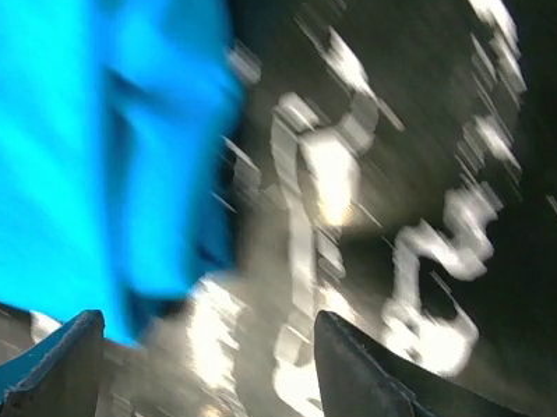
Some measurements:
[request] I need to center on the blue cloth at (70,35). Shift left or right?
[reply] Hmm, left.
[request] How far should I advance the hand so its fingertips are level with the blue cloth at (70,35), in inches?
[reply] 3.2 inches along the approach axis.
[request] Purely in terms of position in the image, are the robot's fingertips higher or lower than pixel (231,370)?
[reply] In the image, the robot's fingertips appear higher than pixel (231,370).
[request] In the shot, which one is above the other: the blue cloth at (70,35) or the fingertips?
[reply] The blue cloth at (70,35) appears above the fingertips in the shot.
